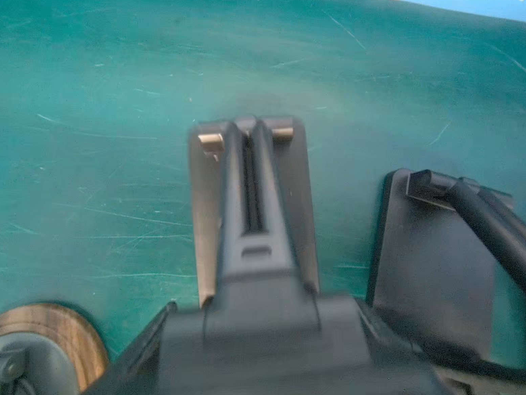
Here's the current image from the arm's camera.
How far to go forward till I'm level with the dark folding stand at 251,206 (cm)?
2.2cm
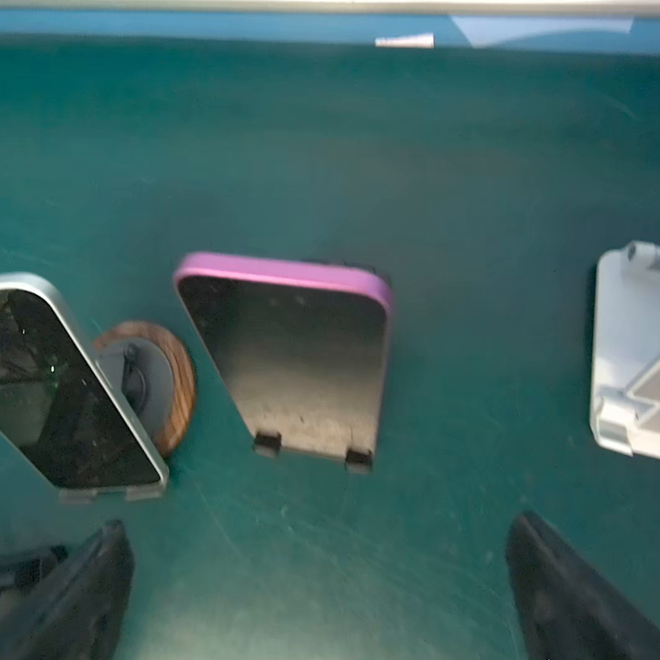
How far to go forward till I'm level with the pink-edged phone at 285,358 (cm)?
7.5cm
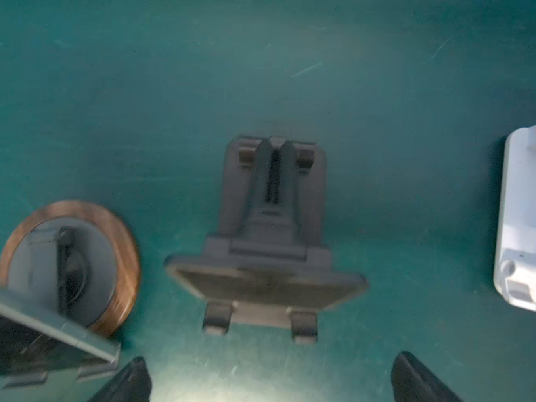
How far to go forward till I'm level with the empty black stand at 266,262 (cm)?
1.1cm
